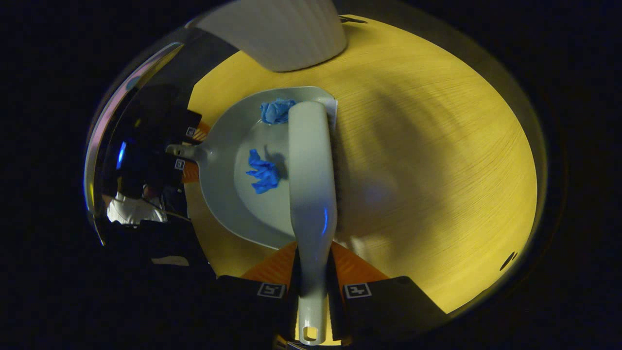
Determine whether the surface at column 364, row 196 is positioned at a distance of less than 10 centimetres from the camera.
No.
Now determine: the surface at column 313, row 290 or the surface at column 434, row 230, which is farther from the camera?
The surface at column 434, row 230.
What is the depth separation between the surface at column 269, row 277 and the surface at column 295, row 215, the farther of the two in centimeters?
Approx. 2.9 centimetres.
At what distance from the camera does the surface at column 336, row 277 appear in centimeters?
Approx. 8.1 centimetres.
Please tell me the depth of the surface at column 400, row 225 as seen from the camera. [centimeters]
Approx. 13.9 centimetres.
